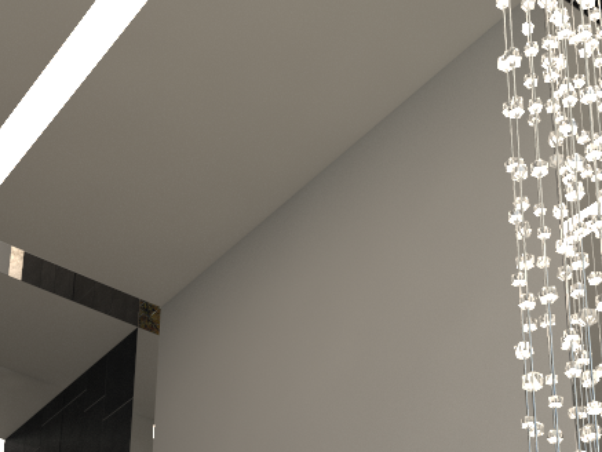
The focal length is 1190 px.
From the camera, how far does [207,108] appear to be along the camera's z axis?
6.73m

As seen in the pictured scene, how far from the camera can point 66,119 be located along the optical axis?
266 inches

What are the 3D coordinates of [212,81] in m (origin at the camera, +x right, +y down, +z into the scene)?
(-0.46, -0.70, 6.58)

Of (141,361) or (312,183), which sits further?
(141,361)

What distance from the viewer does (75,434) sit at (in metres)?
8.57

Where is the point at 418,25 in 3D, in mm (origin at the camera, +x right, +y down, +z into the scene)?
(537, -894, 6341)

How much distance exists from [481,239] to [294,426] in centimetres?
139

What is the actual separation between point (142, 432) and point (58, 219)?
1434 mm

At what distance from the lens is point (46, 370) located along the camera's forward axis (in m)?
8.79

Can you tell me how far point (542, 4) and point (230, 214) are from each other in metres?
3.86

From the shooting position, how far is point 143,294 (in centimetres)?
805

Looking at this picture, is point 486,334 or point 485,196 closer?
point 486,334

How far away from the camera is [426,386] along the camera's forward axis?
221 inches

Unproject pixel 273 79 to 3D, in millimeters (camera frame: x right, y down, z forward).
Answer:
(-153, -705, 6582)

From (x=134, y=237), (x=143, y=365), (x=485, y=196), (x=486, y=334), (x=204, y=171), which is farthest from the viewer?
(x=143, y=365)

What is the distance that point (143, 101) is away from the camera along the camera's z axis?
263 inches

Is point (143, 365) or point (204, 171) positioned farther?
point (143, 365)

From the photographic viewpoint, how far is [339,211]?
22.4 ft

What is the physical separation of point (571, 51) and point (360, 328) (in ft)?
5.00

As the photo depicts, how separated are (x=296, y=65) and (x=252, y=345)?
4.98 feet

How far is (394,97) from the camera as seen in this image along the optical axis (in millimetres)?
6702

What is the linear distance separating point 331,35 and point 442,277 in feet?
4.39

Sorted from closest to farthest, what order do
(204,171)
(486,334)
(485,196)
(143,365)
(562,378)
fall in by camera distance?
(562,378) < (486,334) < (485,196) < (204,171) < (143,365)
